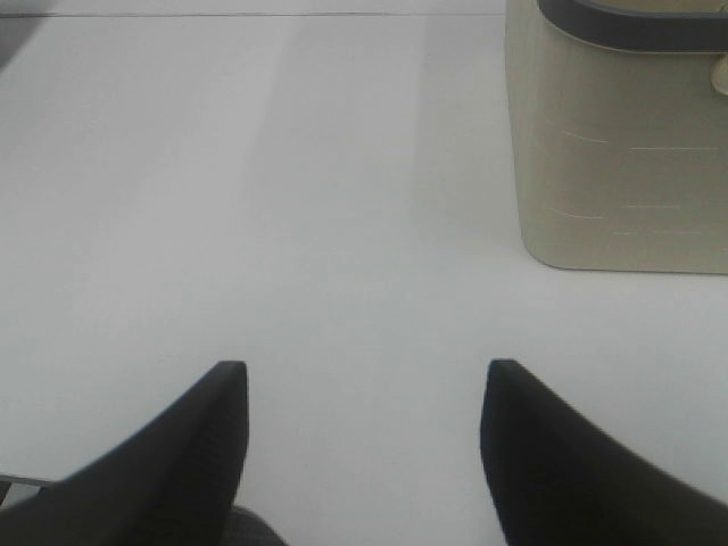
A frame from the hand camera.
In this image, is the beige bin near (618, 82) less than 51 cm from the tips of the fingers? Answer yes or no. Yes
